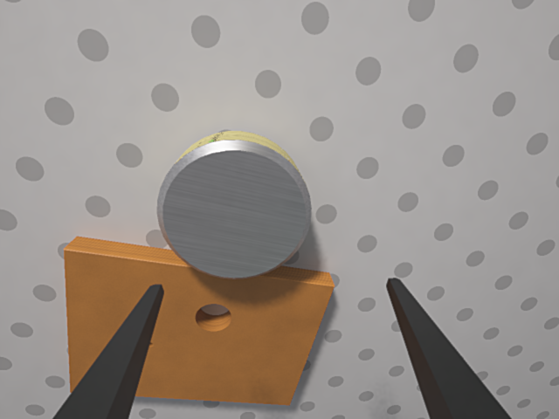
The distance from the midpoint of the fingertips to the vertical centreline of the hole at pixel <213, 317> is 93 mm.
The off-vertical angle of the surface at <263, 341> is 90°.
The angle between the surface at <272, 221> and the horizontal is 0°.
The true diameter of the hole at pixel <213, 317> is 26 mm.
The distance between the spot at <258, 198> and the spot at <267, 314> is 100 mm.
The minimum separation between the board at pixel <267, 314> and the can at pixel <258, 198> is 5 mm.
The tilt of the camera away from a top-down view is 25°.
